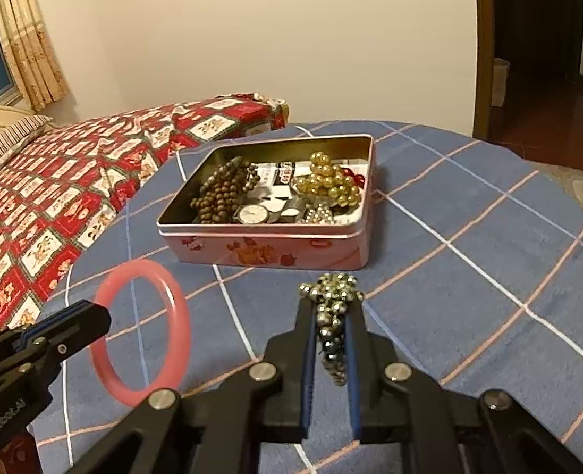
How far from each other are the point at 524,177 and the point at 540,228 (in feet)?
0.26

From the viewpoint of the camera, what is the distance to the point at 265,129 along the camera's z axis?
0.66m

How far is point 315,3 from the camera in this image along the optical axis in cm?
115.3

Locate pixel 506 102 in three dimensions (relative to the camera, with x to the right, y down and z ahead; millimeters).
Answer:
(1452, -923, 1728)

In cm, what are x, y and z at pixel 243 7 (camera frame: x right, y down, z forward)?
(-26.2, -110.2, 128.1)

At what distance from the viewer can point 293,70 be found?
56.72 inches

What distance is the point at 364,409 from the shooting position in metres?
0.07

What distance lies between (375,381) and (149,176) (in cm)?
50.6

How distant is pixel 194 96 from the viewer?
1799 mm

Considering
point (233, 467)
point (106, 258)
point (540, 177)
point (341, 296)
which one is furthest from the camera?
point (106, 258)

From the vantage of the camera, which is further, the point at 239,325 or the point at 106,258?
the point at 106,258

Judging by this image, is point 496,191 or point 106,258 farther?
point 106,258

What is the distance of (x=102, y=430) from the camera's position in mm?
193

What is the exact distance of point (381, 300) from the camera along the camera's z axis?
0.24 m

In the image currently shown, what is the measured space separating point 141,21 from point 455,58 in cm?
178.6

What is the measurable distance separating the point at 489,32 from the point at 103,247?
1412mm

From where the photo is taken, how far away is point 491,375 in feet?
0.54

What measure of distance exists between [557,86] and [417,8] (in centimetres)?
200.4

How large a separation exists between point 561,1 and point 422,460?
3.10m

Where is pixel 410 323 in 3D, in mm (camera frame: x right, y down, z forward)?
(83, 62, 214)

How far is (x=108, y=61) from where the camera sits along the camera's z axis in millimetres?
1864

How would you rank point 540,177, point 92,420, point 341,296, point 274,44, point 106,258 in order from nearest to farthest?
point 341,296
point 92,420
point 540,177
point 106,258
point 274,44

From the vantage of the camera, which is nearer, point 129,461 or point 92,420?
point 129,461
